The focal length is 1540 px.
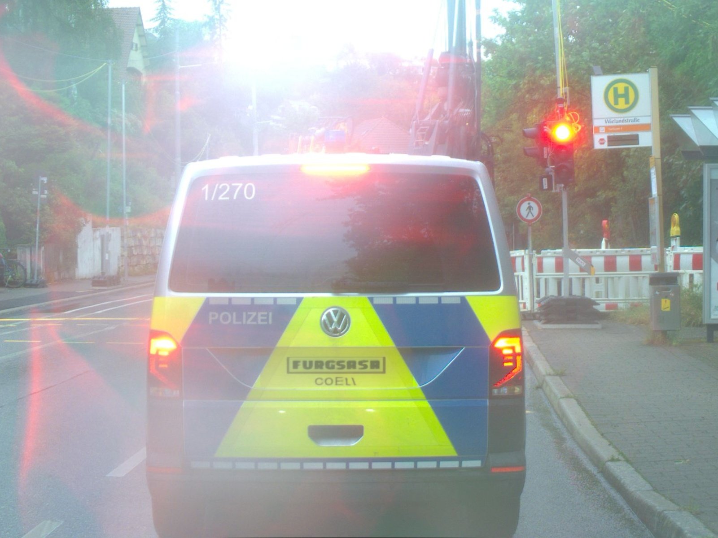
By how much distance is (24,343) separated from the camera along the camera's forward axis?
20.8 metres

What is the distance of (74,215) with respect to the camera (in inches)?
1710

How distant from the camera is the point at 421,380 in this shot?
704cm

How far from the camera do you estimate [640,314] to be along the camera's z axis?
2338 centimetres

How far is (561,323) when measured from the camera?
22.3 meters

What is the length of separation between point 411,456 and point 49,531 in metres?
2.18

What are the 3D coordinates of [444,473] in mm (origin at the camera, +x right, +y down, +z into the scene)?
(391, 925, 7018)

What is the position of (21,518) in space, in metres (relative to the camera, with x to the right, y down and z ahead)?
(-1.88, 1.38, 8.55)

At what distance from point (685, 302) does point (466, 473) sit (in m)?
12.3

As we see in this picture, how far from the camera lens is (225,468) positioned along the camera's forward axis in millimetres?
7036

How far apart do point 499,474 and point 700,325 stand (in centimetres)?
1587

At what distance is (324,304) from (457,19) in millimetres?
51598

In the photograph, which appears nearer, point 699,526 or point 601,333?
point 699,526

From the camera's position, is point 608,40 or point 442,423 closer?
point 442,423

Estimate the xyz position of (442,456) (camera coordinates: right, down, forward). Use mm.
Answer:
(378, 847, 7005)

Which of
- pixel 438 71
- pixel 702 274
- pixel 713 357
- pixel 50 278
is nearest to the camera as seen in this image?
pixel 713 357

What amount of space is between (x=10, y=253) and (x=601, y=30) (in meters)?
14.8

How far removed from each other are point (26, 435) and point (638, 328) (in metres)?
12.1

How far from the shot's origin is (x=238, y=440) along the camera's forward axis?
699 centimetres

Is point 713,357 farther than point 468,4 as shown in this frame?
No

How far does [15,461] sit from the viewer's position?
34.9 feet

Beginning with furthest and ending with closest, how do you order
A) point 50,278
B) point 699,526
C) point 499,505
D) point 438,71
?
point 438,71
point 50,278
point 699,526
point 499,505

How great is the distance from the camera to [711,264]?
2330 cm
